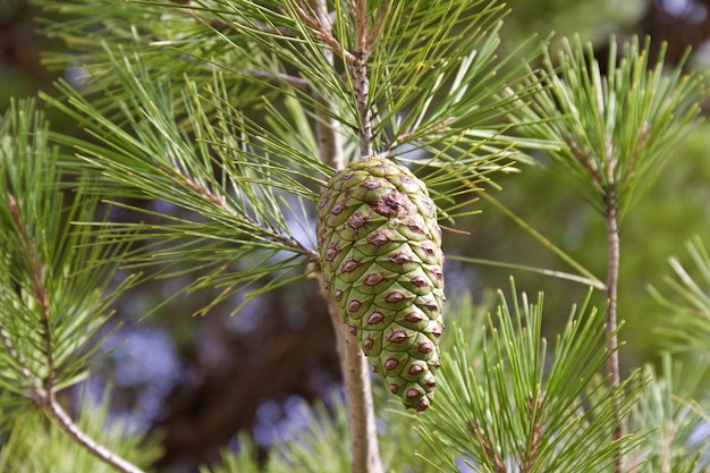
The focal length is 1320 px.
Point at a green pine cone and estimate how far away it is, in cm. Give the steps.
Pixel: (387, 271)
Edge pixels: (362, 160), (416, 410)
Size in the image = sqrt((416 - 362)^2 + (410 - 160)^2) = 256 px
True size ≈ 9.8 cm
Depth = focal length * true size / size in the image = 1320 * 9.8 / 256 = 50.5 cm
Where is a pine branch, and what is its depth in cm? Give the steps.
Pixel: (614, 306)
Edge pixels: (611, 184), (618, 472)
Size in the image = sqrt((618 - 611)^2 + (472 - 184)^2) = 288 px
True size ≈ 13.6 cm
Depth = focal length * true size / size in the image = 1320 * 13.6 / 288 = 62.3 cm
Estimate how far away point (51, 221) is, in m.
0.633
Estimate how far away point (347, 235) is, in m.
0.509
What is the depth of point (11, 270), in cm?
63.3
